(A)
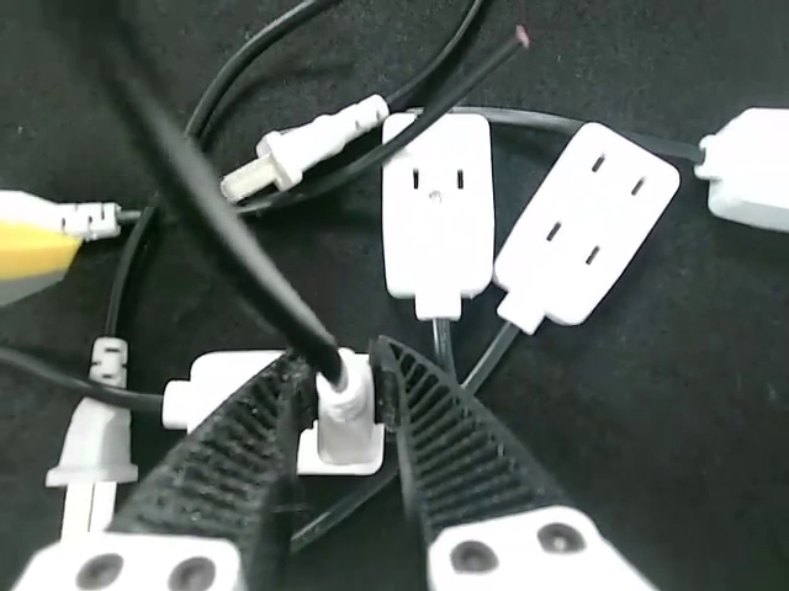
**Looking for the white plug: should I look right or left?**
Right.

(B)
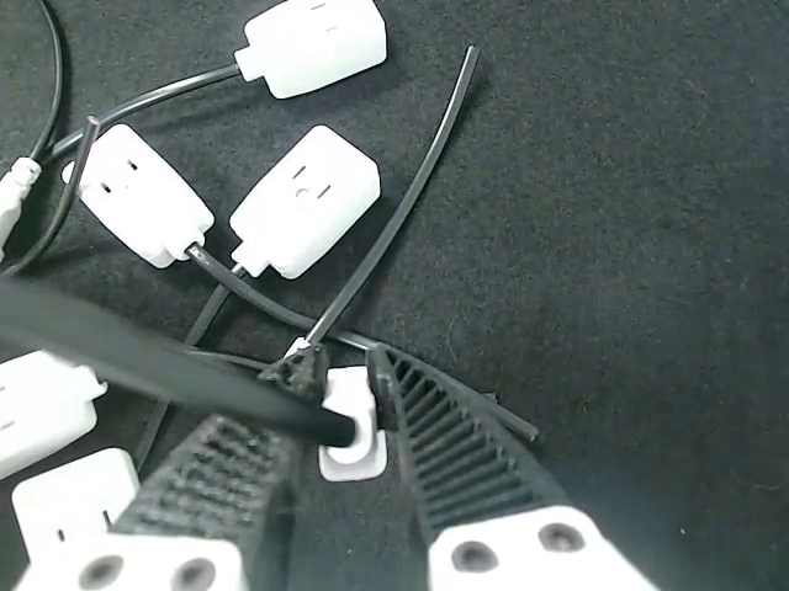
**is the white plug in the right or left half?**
Left.

